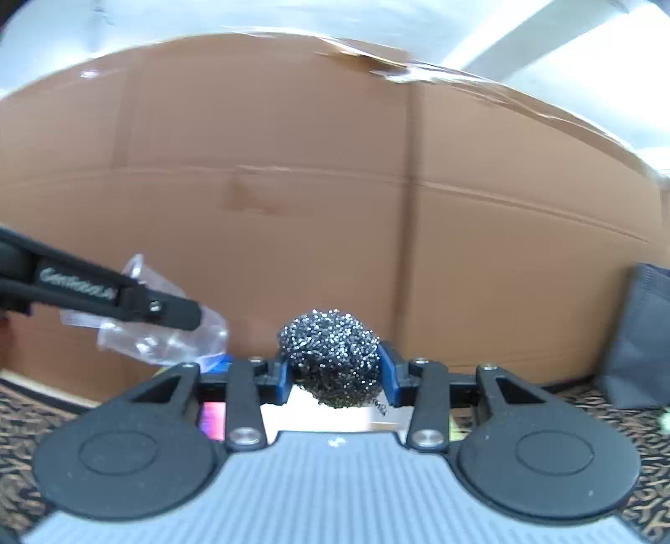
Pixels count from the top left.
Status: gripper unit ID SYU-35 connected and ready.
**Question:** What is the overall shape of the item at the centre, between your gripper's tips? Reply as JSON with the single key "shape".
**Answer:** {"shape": "round"}

**Question:** Distance from the point at [429, 343] to the steel wool ball near [331, 360]? Reply in plain English.
**Answer:** Roughly 9.7 in.

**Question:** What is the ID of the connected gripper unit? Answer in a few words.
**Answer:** SYU-35

**Question:** Range to the steel wool ball near [331, 360]? Reply in plain English.
**Answer:** 4.4 in or so.

**Question:** checking depth order, the point at [605, 273] or the point at [328, 39] nearer the camera? Reply in plain English.
**Answer:** The point at [328, 39] is the nearer one.

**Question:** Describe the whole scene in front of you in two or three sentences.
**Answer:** A silvery scouring ball sits between the blue tips of my black gripper, with a ridged pale surface in the foreground. Behind it are a crumpled piece of clear plastic, another black tool labelled GenRobot.AI on the left, and a dark grey object on the right. A large brown cardboard sheet fills the background, and the surface below has a dark and tan pattern.

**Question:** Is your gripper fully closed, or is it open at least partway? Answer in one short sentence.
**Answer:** My gripper is open at least partway, with a gap between its tips.

